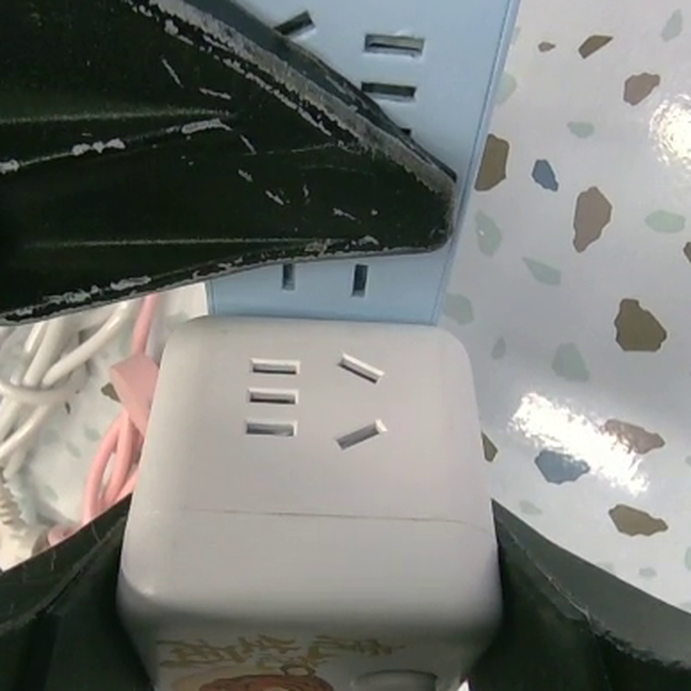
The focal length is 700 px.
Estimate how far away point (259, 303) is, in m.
0.126
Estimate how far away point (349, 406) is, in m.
0.114
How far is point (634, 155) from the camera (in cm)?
22.6
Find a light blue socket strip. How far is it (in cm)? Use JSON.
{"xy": [449, 59], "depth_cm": 9.0}
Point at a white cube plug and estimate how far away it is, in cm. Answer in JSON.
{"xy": [312, 495], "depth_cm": 10.4}
